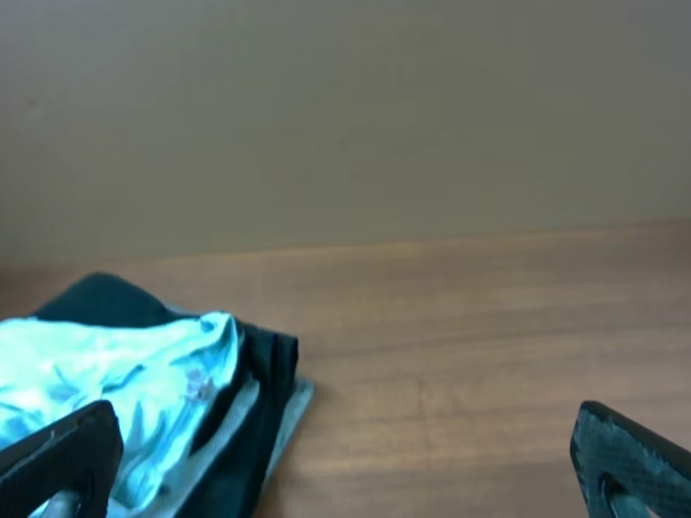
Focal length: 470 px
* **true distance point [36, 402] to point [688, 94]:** 79 centimetres
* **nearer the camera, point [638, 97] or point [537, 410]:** point [537, 410]
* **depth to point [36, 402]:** 30 centimetres
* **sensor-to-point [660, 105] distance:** 62 centimetres
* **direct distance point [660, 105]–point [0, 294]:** 95 centimetres
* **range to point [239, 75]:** 58 centimetres
